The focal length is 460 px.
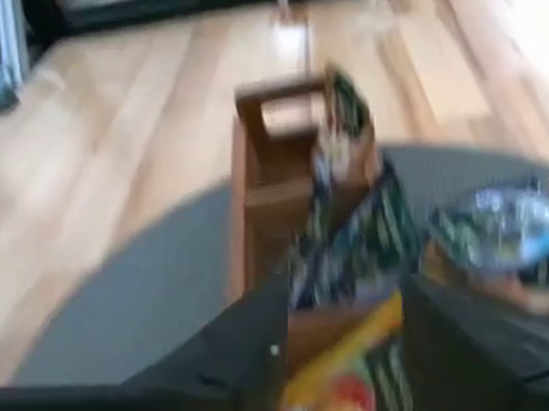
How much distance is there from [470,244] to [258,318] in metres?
0.177

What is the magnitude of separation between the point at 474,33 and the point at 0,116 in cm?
48.1

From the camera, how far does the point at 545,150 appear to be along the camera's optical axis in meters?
0.284

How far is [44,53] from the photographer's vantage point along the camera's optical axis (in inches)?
24.08

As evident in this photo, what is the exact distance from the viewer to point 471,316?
0.077 metres

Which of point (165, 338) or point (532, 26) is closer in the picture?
point (165, 338)

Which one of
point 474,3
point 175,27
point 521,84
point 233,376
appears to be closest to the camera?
point 233,376

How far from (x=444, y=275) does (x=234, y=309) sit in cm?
17.6

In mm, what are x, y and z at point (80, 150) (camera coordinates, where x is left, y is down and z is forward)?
(166, -46, 406)

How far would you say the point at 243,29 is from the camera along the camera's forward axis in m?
0.537

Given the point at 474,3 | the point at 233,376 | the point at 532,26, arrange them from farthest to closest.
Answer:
the point at 474,3 → the point at 532,26 → the point at 233,376

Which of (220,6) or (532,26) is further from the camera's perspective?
(220,6)

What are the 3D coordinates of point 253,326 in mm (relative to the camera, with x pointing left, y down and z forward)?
(3, 20, 75)

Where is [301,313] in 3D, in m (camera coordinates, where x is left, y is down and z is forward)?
(-0.011, 0.042, 0.178)

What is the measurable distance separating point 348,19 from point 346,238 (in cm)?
37.6

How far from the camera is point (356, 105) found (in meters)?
0.235

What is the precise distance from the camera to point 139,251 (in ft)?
0.969

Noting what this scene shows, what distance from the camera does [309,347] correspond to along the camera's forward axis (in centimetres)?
17.5

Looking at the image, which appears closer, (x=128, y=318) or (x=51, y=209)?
(x=128, y=318)

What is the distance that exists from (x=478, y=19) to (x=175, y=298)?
0.393 meters

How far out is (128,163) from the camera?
375 millimetres

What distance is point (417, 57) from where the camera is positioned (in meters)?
0.409

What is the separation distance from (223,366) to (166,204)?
0.273 metres
